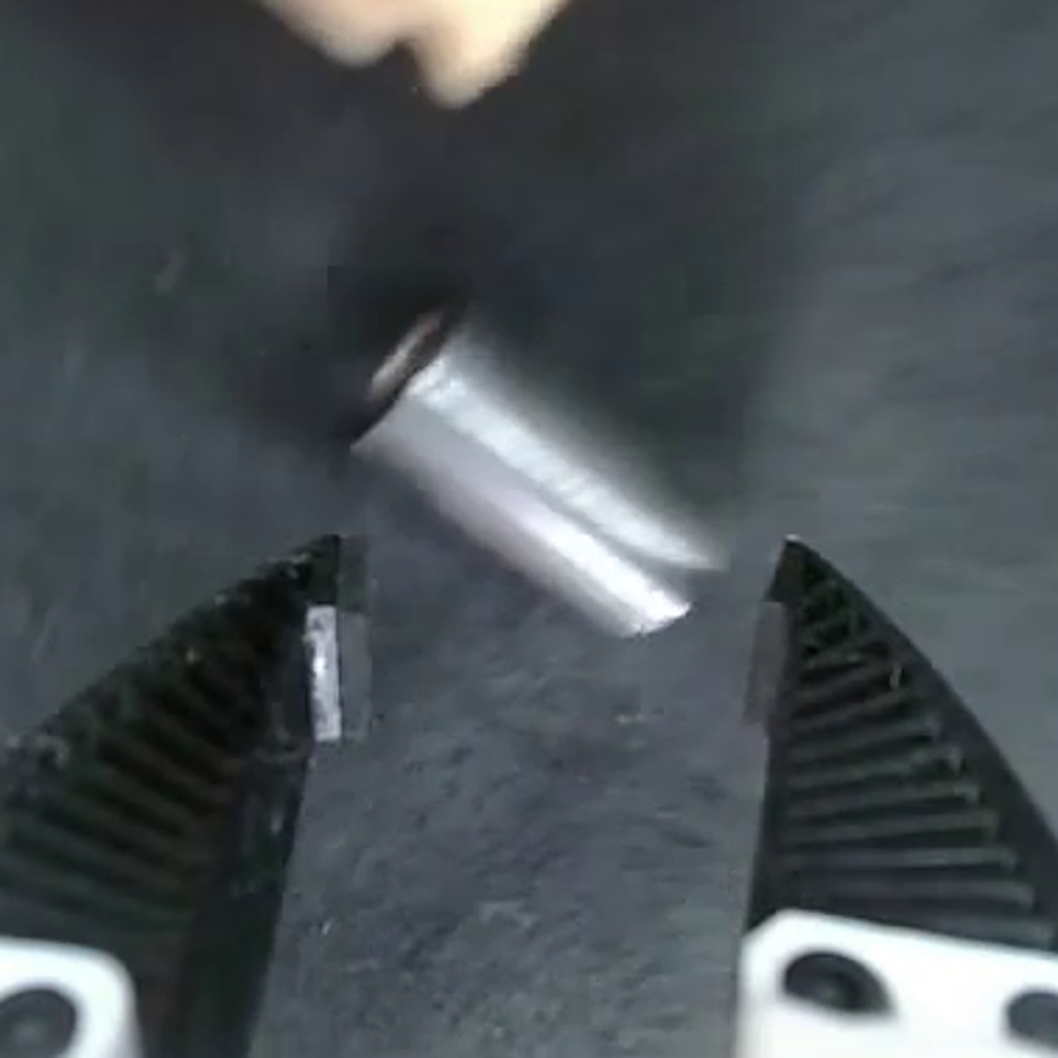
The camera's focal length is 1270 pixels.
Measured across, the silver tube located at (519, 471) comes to 1.9 cm.
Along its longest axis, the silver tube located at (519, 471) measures 4.4 cm.
